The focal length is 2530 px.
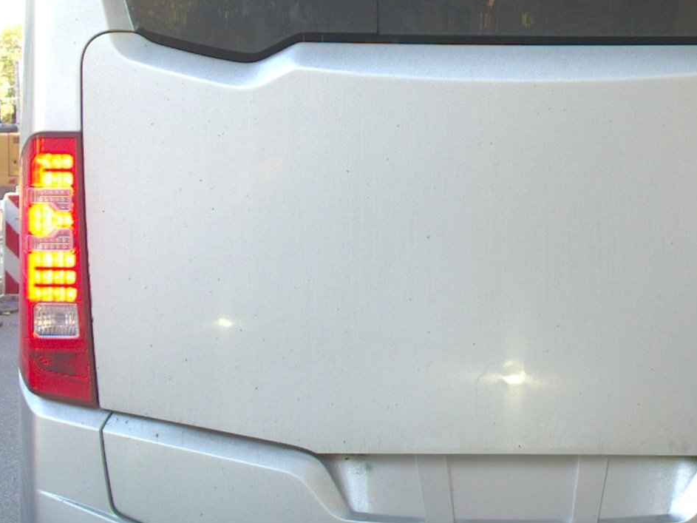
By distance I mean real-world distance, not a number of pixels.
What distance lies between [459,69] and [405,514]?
3.63 feet

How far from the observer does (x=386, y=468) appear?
6.36 m

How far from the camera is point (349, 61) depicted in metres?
6.29

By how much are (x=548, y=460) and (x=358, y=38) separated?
114 centimetres

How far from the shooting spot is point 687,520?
6282 millimetres

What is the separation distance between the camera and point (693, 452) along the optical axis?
248 inches

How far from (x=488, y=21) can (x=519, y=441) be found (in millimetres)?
1033

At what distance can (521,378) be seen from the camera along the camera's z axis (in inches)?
246

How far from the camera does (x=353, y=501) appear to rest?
20.7 feet

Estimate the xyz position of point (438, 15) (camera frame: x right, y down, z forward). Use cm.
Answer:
(22, -61, 627)

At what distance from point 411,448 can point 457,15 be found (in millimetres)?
1072

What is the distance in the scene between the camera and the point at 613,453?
6273 mm

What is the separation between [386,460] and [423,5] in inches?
44.2

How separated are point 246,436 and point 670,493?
1066 mm

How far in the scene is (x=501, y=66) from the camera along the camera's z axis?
620 cm

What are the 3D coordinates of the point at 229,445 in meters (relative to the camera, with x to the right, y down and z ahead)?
(-0.30, 0.45, 6.30)

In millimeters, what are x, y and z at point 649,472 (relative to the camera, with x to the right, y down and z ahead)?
(748, 521, 6302)

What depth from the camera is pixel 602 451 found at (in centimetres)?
632
